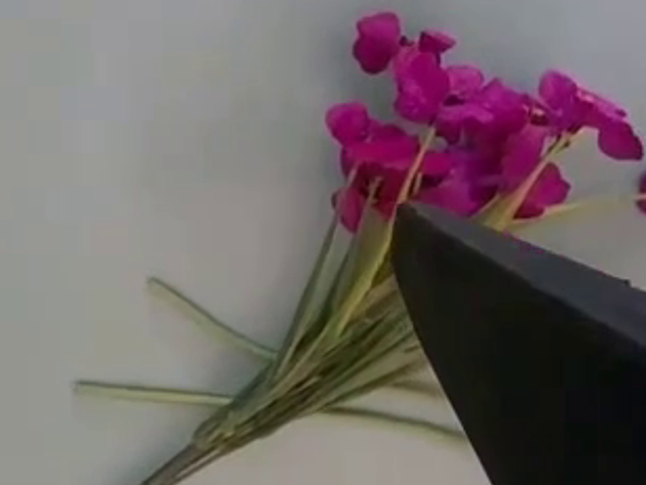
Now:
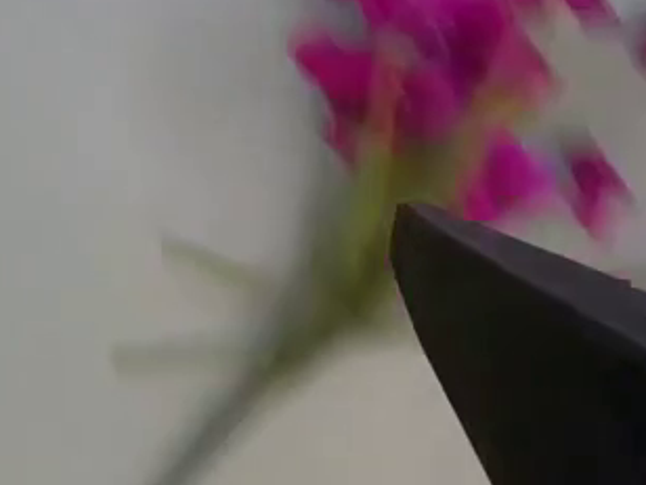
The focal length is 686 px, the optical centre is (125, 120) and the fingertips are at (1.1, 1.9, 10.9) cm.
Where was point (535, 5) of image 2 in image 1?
[564, 121]
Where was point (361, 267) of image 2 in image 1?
[345, 337]
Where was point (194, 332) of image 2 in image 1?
[161, 376]
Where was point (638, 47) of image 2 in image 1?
out of view
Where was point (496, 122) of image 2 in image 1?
[507, 225]
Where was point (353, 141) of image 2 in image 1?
[366, 218]
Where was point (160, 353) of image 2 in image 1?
[124, 388]
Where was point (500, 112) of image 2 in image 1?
[511, 212]
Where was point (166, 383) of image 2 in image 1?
[126, 418]
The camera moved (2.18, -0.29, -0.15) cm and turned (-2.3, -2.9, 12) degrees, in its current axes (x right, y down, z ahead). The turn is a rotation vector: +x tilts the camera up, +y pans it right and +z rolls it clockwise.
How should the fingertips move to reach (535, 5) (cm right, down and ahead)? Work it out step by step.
Match in image 1: (564, 121)
Lens distortion: small
Without the rotation = (564, 121) rotated by (2.3, 2.9, -12) degrees = (603, -5)
Shift in x = 603 - 535 = 68 px
Pixels from centre = 603 - 125 = 478 px
Depth = (focal length * move right - pixels from centre * move ahead) / shift = (686 * 2.18 - 478 * (-0.15)) / 68 = (1495.48 - (-71.7)) / 68 = 1567.18 / 68 = 23.0 cm
Right of the camera ≈ 13.9 cm
Down from the camera ≈ -3.9 cm
From the fingertips = (right, down, depth) - fingertips = (13.9, -3.9, 23.0) - (1.1, 1.9, 10.9) = (12.8, -5.8, 12.1) cm
Between the fingers? no
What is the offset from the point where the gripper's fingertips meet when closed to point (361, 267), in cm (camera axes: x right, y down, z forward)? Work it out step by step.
Match in image 1: (345, 337)
Lens distortion: small
Without the rotation = (345, 337) rotated by (2.3, 2.9, -12) degrees = (419, 257)
Shift in x = 419 - 361 = 58 px
Pixels from centre = 419 - 125 = 294 px
Depth = (focal length * move right - pixels from centre * move ahead) / shift = (686 * 2.18 - 294 * (-0.15)) / 58 = (1495.48 - (-44.1)) / 58 = 1539.58 / 58 = 26.5 cm
Right of the camera = (x - centre x) * depth / focal length = (361 - 125) * 26.5 / 686 = 9.1 cm
Down from the camera = (y - centre y) * depth / focal length = (267 - 120) * 26.5 / 686 = 5.7 cm
From the fingertips = (right, down, depth) - fingertips = (9.1, 5.7, 26.5) - (1.1, 1.9, 10.9) = (8.0, 3.8, 15.6) cm
Between the fingers? no
